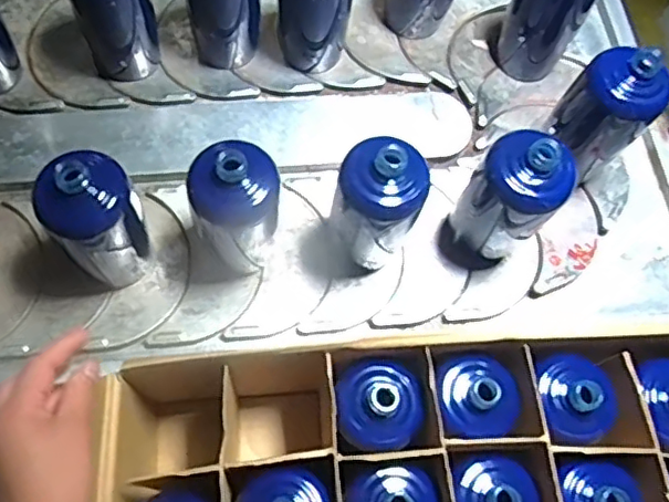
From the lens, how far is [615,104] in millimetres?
634

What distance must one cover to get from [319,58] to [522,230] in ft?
1.02

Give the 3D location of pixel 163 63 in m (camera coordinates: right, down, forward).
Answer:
(-0.207, -0.226, 0.778)

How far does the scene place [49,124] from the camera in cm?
72.6

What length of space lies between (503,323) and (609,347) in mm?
118

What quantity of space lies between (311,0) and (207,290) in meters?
0.33

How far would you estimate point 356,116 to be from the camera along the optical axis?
77.8 cm

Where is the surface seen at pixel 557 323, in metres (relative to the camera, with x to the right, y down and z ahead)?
(0.233, 0.075, 0.712)

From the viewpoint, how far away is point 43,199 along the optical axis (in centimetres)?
53.0

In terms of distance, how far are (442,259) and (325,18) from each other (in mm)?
300

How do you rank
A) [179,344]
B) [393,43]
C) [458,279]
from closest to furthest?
[179,344] → [458,279] → [393,43]

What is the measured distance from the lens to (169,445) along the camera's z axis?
2.337 feet

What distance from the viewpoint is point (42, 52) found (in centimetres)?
77.4

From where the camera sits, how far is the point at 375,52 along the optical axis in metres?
0.80

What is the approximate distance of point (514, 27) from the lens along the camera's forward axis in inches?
31.25

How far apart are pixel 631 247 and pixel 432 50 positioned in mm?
327

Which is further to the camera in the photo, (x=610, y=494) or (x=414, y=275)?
(x=414, y=275)

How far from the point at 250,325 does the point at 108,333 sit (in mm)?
141

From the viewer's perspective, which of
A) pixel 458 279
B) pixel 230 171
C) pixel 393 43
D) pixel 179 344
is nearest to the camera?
pixel 230 171

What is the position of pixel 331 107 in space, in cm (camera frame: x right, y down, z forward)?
(-0.5, -16.9, 77.0)

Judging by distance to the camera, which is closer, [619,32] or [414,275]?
[414,275]

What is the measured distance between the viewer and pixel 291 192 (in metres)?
0.73

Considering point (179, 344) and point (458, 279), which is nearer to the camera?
point (179, 344)
